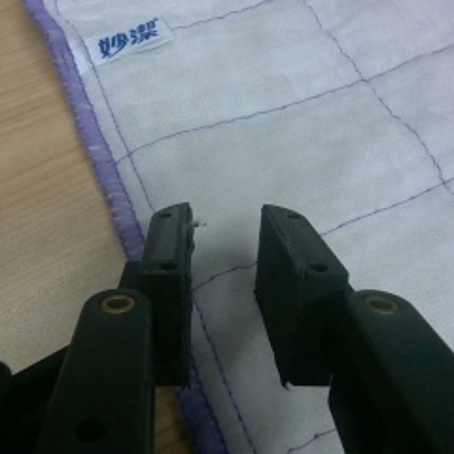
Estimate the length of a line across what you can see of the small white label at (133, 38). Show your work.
Physical size ≈ 3.1 cm
Edge pixels: (90, 52), (167, 27)
Apparent size = sqrt((167 - 90)^2 + (52 - 27)^2) = 81 px
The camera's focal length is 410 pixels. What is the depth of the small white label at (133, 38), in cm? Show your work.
Depth = focal length * physical size / apparent size = 410 * 3.1 / 81 = 15.7 cm
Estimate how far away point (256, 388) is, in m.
0.10
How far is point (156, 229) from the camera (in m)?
0.09
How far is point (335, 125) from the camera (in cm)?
13.8
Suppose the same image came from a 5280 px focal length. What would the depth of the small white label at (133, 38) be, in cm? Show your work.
Depth = focal length * physical size / apparent size = 5280 * 3.1 / 81 = 202.1 cm
